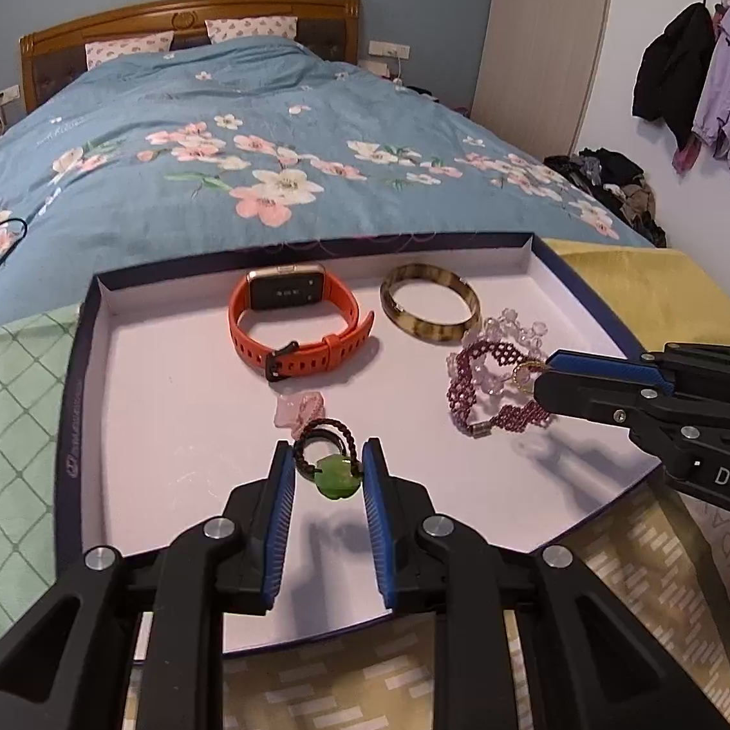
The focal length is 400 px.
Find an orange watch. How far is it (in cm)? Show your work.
Location: (288, 286)
Edge pixels: (230, 333), (358, 306)
Apparent span = sqrt((358 - 230)^2 + (333 - 306)^2) = 131 px
Physical span ≈ 6.6 cm
Depth = focal length * physical span / apparent span = 400 * 6.6 / 131 = 20.2 cm
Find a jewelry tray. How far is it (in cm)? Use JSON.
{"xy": [166, 420], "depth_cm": 16.7}
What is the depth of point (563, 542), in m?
0.138
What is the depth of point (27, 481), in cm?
13.5
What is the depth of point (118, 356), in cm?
18.9
